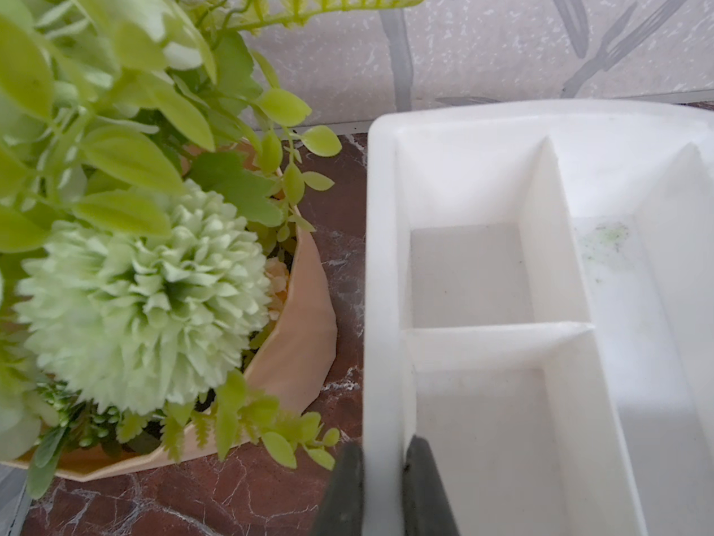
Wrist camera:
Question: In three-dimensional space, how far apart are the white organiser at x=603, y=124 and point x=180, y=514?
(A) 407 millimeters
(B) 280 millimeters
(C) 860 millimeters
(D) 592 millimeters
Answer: A

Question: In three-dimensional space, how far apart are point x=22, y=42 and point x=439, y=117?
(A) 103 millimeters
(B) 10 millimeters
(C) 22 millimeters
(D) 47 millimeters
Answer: A

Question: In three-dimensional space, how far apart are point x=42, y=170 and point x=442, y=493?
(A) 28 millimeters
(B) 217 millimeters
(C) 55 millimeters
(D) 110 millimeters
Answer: D

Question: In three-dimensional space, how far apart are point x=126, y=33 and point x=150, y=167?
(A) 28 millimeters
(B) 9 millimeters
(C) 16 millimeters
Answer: A

